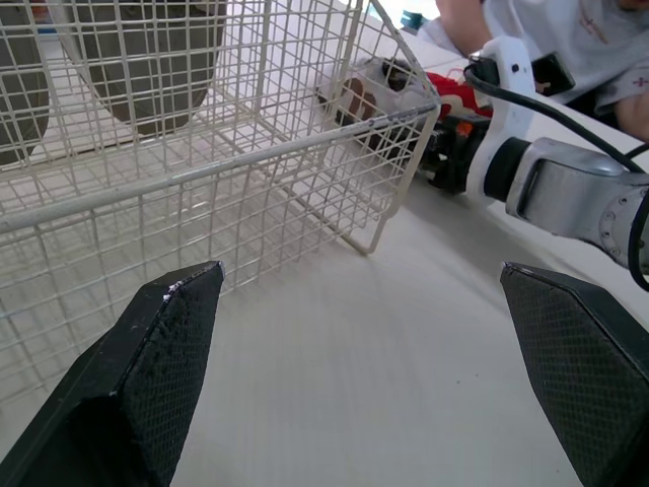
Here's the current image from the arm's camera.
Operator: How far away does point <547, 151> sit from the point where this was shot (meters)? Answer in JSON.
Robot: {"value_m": 0.267}
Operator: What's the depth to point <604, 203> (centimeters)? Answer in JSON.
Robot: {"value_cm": 24.7}
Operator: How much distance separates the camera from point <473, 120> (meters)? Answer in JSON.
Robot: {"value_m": 0.306}
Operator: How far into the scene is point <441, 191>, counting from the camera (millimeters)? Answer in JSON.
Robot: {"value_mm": 347}
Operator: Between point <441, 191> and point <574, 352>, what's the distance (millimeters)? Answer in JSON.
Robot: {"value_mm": 287}
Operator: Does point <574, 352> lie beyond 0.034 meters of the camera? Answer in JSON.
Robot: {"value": true}
